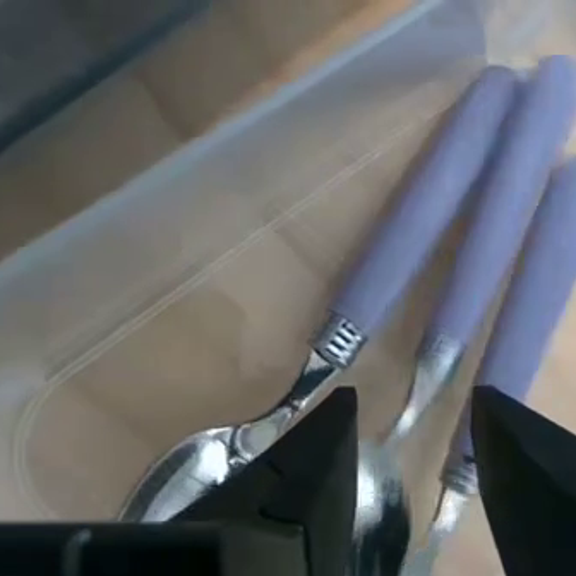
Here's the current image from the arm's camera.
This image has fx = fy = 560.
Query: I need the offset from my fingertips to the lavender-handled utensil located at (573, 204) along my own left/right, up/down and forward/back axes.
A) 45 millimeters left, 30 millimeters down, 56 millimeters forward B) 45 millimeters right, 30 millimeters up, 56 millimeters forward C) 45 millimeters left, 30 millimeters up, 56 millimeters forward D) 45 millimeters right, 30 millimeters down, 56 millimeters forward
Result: B) 45 millimeters right, 30 millimeters up, 56 millimeters forward
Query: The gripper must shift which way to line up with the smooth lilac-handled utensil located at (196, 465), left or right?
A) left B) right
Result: A) left
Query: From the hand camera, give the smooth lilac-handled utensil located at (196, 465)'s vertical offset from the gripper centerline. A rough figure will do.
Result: 19 millimeters down
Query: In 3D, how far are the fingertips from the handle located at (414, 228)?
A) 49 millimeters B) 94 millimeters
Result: A) 49 millimeters
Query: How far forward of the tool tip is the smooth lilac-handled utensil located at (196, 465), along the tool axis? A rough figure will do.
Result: 7 millimeters
